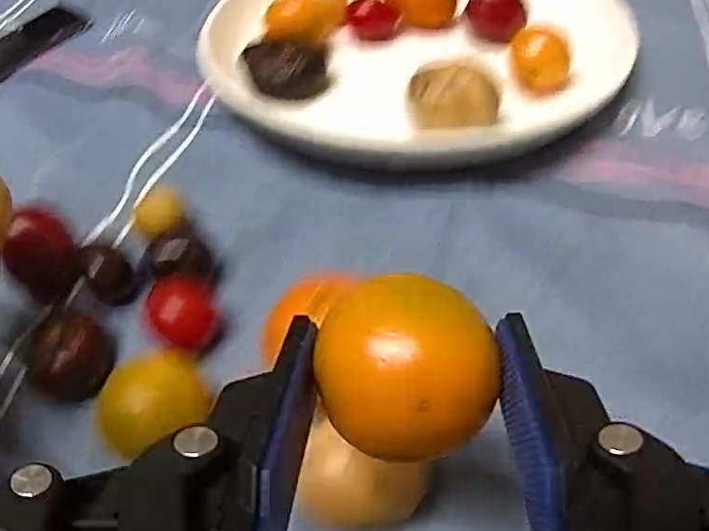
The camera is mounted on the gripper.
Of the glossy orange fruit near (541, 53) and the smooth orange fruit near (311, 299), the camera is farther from the glossy orange fruit.
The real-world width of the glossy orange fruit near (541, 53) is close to 1.3 inches.
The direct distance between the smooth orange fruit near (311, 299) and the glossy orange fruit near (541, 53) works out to 7.2 inches.
